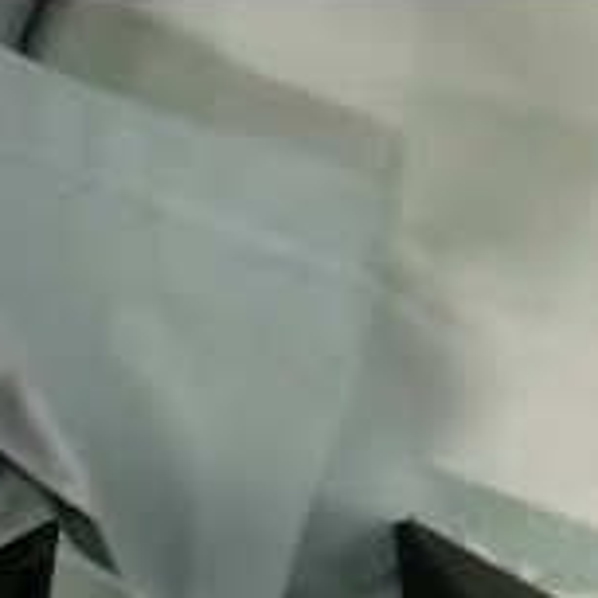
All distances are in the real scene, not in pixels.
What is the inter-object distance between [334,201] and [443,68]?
1.41 inches

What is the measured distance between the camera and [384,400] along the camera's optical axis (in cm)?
21.5

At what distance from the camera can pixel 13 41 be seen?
0.22 meters

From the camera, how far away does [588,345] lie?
19.5 cm

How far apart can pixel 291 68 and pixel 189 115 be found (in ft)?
0.09

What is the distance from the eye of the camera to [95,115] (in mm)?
215

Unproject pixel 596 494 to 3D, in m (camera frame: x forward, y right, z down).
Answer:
(0.205, 0.066, 0.044)

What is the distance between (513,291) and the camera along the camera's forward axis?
0.20m

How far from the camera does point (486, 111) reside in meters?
0.19

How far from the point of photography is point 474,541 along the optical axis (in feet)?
0.72

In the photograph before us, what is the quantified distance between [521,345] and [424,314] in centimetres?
2.2

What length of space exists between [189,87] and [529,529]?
12.9cm

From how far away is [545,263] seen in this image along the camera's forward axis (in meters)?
0.19

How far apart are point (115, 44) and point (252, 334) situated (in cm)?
7.4

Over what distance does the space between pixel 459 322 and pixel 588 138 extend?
46 millimetres

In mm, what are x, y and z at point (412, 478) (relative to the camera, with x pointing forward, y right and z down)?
(220, 28, 44)

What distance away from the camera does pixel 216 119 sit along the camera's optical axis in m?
0.21

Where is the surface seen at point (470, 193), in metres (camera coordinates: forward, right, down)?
(0.193, 0.035, -0.022)
